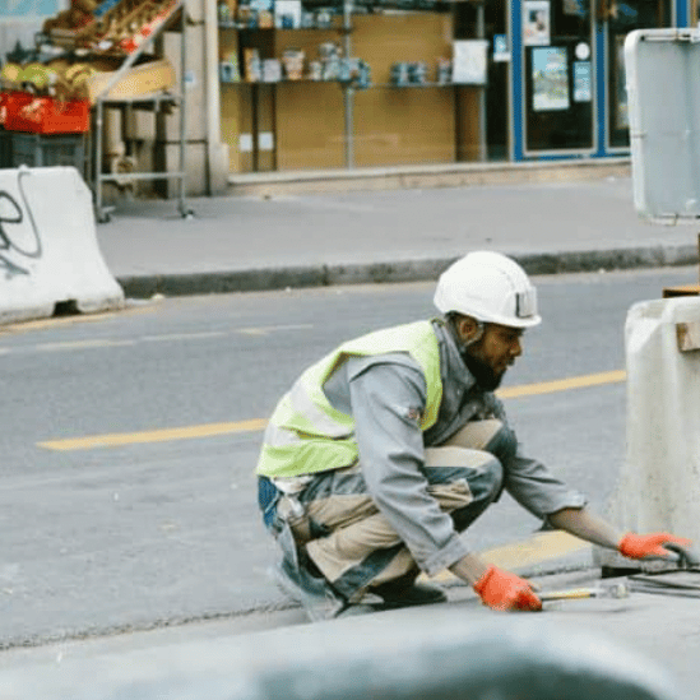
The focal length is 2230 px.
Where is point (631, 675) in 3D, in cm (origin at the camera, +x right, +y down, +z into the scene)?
(16, 19, 128)

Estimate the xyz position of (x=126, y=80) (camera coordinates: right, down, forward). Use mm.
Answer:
(-1630, -1966, 16304)

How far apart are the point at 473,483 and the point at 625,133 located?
15.2 meters

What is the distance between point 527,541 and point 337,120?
41.3 feet

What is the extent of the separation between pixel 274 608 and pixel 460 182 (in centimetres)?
1388

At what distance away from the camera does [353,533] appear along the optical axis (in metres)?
5.53

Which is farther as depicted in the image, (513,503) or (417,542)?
(513,503)

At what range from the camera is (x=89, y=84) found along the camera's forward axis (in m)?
15.9

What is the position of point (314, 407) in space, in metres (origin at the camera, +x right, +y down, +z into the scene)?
(-0.09, 0.14, 5.60)

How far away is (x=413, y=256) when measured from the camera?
1435 centimetres

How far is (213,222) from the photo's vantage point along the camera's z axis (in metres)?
16.5

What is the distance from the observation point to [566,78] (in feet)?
65.6

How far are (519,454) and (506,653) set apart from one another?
15.1 feet

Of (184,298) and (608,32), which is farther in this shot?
(608,32)

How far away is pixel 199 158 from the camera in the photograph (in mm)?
18209

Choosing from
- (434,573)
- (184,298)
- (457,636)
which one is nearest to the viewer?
(457,636)

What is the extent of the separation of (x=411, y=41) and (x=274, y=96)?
4.61ft

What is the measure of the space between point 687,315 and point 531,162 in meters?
14.1

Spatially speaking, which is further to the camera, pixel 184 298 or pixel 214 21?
pixel 214 21

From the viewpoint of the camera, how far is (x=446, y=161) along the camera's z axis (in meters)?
19.9

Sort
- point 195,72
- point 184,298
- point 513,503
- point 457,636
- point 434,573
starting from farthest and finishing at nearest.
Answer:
point 195,72
point 184,298
point 513,503
point 434,573
point 457,636

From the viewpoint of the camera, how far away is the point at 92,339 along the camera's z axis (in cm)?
1123

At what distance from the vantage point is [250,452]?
322 inches
